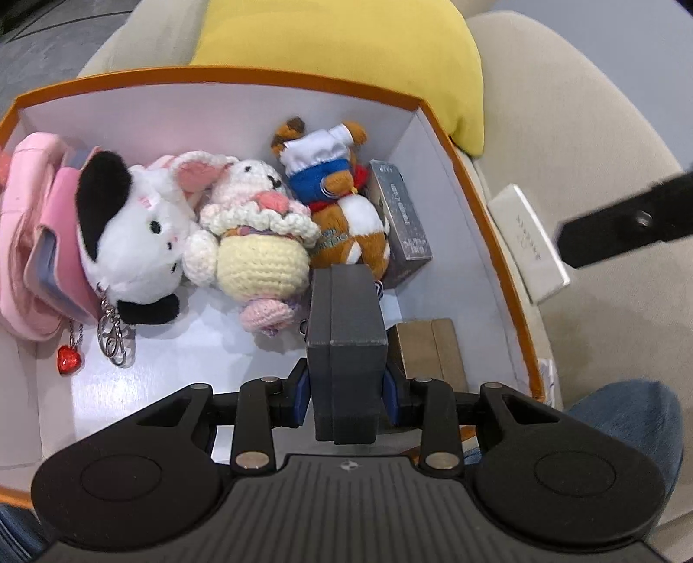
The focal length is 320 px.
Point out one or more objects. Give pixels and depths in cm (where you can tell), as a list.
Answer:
- crocheted bunny (255, 242): 16.6 cm
- pink pouch (29, 242)
- orange storage box (462, 245): 19.4 cm
- tan box (428, 351): 19.1 cm
- white-and-black plush dog (131, 224): 13.2 cm
- silver-grey carton (403, 221): 22.2 cm

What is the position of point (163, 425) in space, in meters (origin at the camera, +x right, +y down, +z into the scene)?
(-0.052, 0.037, 0.073)

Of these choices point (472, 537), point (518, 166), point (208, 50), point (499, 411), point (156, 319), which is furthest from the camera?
point (518, 166)

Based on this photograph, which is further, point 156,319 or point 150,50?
point 150,50

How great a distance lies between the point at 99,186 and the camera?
0.388 feet

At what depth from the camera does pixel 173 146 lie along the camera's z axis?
0.610 feet

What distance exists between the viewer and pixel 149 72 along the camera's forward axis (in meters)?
0.131

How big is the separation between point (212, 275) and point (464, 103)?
0.382 metres

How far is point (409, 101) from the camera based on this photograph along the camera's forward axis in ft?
0.658

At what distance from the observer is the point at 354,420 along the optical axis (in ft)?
0.420

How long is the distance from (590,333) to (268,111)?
1.282 feet

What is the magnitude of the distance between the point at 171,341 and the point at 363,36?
35.8 cm

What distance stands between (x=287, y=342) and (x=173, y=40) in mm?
429

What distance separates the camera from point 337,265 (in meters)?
0.161

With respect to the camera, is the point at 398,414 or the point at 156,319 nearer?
the point at 398,414

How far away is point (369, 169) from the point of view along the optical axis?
238 millimetres

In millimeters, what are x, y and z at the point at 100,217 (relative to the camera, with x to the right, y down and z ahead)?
(-124, -36, 121)

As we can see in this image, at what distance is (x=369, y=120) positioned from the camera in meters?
0.210
